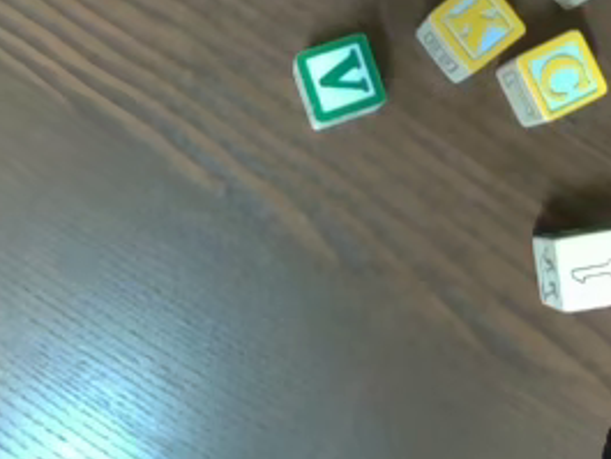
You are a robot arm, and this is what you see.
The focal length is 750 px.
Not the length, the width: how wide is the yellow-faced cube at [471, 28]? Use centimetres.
3.6cm
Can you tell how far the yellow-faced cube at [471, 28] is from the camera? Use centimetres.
30.6cm
